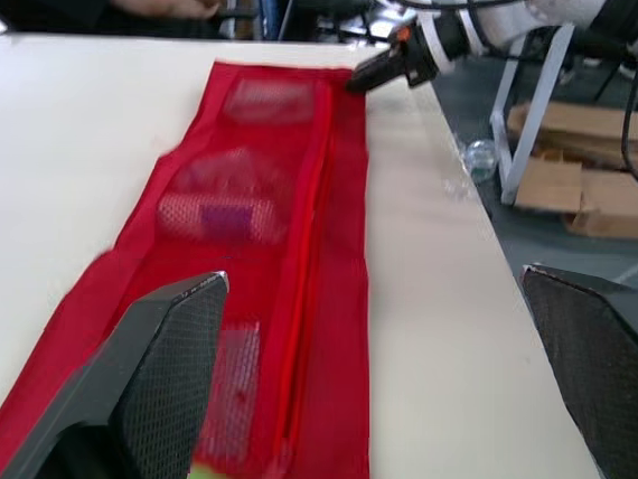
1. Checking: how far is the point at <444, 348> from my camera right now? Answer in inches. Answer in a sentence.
From the viewpoint of this photo, the point at <444, 348> is 10.0 inches away.
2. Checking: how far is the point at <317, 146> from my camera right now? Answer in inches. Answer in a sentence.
From the viewpoint of this photo, the point at <317, 146> is 14.6 inches away.
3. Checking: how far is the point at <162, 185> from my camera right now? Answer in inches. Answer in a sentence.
From the viewpoint of this photo, the point at <162, 185> is 13.1 inches away.
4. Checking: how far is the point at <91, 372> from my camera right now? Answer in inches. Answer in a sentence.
From the viewpoint of this photo, the point at <91, 372> is 2.5 inches away.
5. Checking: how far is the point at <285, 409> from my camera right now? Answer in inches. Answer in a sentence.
From the viewpoint of this photo, the point at <285, 409> is 8.5 inches away.
